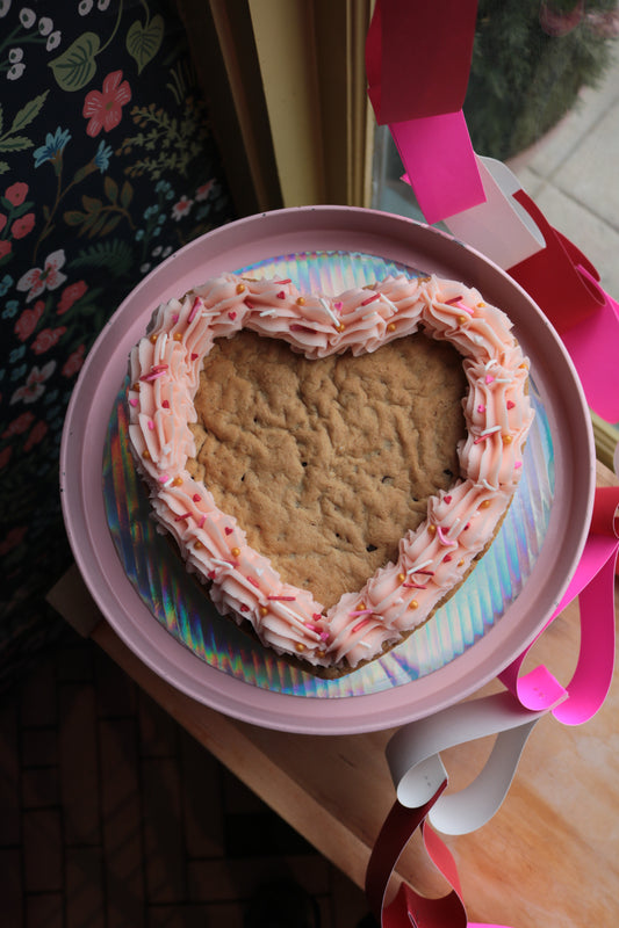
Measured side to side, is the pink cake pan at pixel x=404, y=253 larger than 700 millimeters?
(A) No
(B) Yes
A

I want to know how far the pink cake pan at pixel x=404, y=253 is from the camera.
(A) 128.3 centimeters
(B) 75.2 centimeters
B

